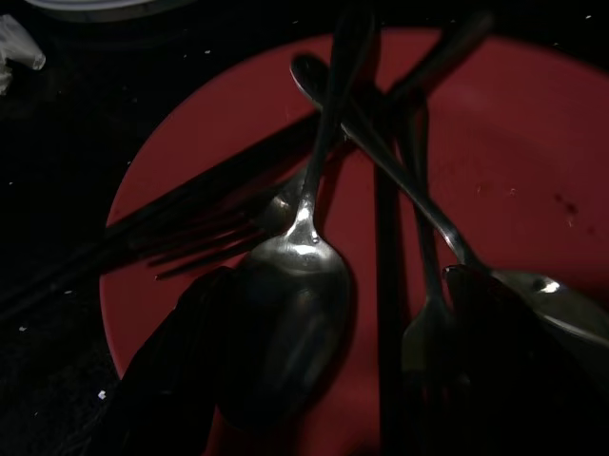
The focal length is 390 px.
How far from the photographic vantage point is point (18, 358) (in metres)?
0.13

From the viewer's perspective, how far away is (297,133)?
0.16 meters

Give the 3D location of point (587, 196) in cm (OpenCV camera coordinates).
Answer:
(9.4, -1.0, 13.2)

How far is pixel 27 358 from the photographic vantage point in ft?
0.44

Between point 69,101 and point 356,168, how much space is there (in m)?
0.20

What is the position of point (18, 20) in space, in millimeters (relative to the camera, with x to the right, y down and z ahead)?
(-226, -159, 303)

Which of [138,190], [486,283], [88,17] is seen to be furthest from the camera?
[88,17]

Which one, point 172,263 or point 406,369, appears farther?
point 172,263

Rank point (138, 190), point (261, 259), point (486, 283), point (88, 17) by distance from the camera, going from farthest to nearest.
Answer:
point (88, 17)
point (138, 190)
point (261, 259)
point (486, 283)

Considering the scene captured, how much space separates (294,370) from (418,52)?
146 mm

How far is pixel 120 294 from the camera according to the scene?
0.12m

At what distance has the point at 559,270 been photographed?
122mm

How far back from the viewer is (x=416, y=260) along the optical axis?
0.394 ft

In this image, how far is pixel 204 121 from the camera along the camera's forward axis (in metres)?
0.17

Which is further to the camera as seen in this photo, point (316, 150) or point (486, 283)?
point (316, 150)

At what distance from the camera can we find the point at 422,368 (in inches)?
3.83

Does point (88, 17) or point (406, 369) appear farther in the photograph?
point (88, 17)

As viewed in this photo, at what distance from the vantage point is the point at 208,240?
0.465ft

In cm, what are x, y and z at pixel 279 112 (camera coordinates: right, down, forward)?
(-1.3, -5.0, 17.3)

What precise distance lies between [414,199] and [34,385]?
0.14 m

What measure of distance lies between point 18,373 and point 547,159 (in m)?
0.20

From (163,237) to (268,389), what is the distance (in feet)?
0.23

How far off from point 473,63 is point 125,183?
6.06 inches
